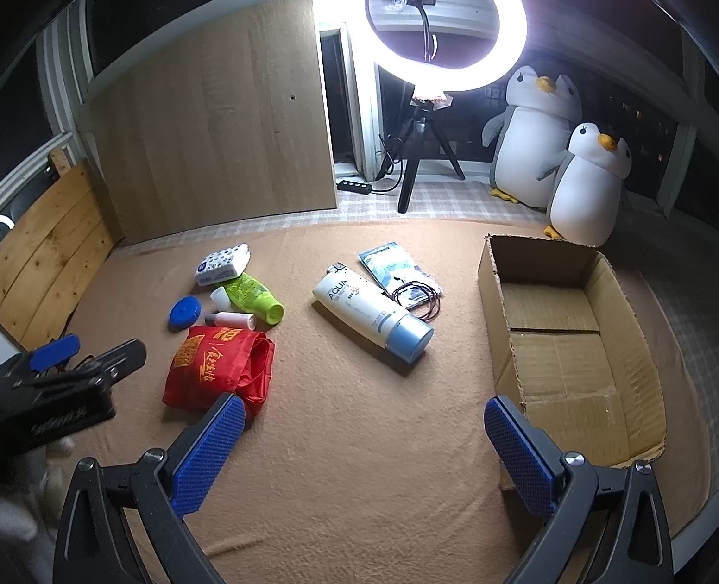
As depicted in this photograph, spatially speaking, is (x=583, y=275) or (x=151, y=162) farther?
(x=151, y=162)

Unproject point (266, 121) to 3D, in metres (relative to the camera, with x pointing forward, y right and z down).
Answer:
(0.399, -0.155, -0.289)

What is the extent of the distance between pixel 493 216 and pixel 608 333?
0.900 ft

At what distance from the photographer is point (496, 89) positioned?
397 mm

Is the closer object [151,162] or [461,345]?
[461,345]

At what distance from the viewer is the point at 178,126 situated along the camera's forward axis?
0.392m

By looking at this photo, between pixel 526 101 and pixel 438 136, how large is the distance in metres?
0.181

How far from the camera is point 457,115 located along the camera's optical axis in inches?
18.73

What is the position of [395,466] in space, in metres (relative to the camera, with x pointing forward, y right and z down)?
(0.208, 0.031, 0.147)

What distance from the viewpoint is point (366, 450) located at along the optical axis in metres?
0.220

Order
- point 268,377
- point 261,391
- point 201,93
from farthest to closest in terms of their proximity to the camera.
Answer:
point 201,93 > point 268,377 > point 261,391

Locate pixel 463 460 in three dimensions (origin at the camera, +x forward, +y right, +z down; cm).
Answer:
(20.3, 9.0, 14.3)

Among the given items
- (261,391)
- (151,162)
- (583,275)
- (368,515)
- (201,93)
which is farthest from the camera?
(151,162)

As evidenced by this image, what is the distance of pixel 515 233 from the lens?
15.84 inches

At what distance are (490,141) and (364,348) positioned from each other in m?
0.456

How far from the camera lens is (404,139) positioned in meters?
0.452

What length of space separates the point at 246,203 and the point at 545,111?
561mm

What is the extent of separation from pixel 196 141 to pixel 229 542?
0.594 metres

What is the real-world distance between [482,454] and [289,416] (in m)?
0.182

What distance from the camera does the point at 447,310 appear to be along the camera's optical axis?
315 millimetres

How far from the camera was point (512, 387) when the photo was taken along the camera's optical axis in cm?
19.1

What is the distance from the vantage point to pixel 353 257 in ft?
1.290

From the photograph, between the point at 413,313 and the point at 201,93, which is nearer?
the point at 413,313
